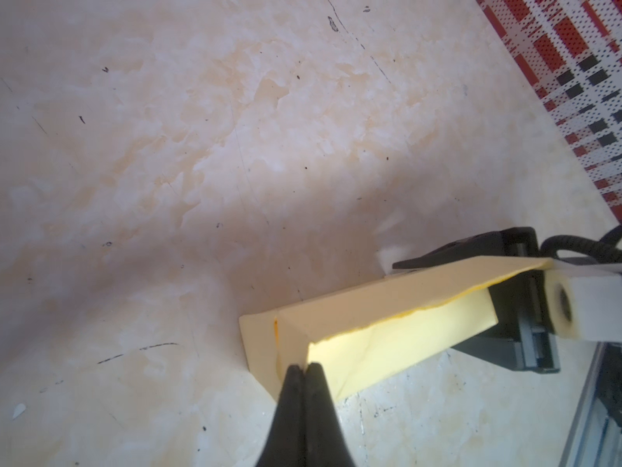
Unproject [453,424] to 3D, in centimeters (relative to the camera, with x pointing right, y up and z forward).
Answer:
(14.1, -17.7, 26.7)

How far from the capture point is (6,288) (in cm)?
16.0

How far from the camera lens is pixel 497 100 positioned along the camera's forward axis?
45.0 cm

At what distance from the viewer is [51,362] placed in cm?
16.1

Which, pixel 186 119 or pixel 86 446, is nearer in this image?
pixel 86 446

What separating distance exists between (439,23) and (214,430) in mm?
589

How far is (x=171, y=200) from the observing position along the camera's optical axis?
0.691ft

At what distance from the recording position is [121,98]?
21.3cm

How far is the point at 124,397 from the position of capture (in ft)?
0.562

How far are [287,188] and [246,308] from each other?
4.35 inches

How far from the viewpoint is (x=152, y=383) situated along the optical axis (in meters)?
0.179

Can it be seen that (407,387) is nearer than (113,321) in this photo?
No

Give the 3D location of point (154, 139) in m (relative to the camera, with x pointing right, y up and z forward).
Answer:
(-0.131, 0.073, 0.216)

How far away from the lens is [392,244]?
0.290m

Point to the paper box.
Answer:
(369, 319)

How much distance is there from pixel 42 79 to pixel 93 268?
14.3cm

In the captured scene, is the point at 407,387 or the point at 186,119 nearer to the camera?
the point at 186,119

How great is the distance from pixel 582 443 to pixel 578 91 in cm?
56.4
